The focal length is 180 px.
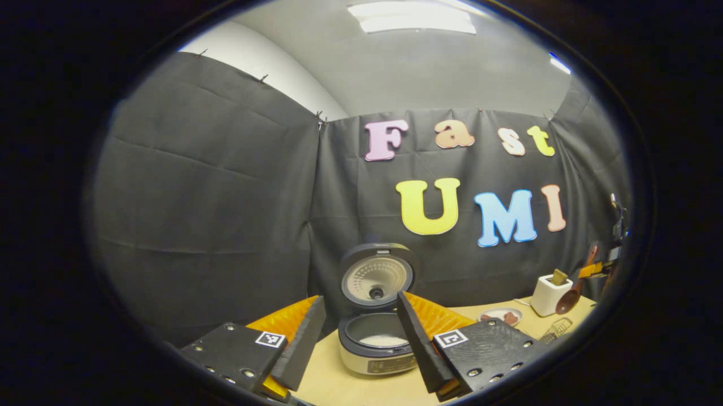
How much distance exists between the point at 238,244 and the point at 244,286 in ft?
0.751

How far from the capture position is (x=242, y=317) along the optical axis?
1.763 feet

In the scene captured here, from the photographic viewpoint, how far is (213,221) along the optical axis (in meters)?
0.565

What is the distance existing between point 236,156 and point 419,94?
9.049 feet

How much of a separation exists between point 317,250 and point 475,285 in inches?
38.57

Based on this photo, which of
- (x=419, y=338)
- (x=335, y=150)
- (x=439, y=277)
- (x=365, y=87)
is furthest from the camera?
(x=365, y=87)

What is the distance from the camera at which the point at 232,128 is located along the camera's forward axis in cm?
66.6

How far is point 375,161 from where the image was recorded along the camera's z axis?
1.159 m

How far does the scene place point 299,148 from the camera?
1.165 metres

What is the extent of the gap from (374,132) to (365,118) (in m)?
0.228

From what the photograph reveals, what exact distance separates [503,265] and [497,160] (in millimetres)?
715

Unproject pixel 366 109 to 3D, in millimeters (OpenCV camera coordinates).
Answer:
(82, -2055, 2970)

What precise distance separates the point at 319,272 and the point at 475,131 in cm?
149.0

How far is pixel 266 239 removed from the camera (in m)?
0.819

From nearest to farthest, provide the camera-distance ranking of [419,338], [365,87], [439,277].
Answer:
[419,338] < [439,277] < [365,87]

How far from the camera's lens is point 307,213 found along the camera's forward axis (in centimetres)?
113.3

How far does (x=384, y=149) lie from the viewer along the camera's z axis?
117.3 cm

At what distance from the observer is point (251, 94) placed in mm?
756

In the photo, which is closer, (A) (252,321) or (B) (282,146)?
(A) (252,321)

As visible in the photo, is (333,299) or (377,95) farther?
(377,95)

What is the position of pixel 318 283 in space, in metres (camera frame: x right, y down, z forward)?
(-0.273, 0.567, 1.024)

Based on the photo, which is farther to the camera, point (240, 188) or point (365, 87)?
point (365, 87)

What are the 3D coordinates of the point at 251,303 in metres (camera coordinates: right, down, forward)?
(-0.525, 0.532, 0.619)
